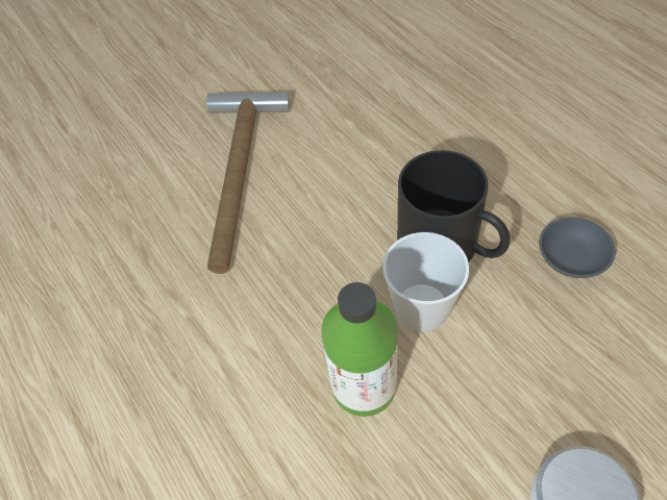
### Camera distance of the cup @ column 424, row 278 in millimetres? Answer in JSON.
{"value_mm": 689}

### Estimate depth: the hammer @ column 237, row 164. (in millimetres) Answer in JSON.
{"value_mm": 789}

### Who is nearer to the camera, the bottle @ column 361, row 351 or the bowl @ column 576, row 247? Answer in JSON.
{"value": "bottle"}

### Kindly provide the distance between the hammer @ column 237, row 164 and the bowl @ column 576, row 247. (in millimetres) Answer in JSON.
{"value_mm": 411}

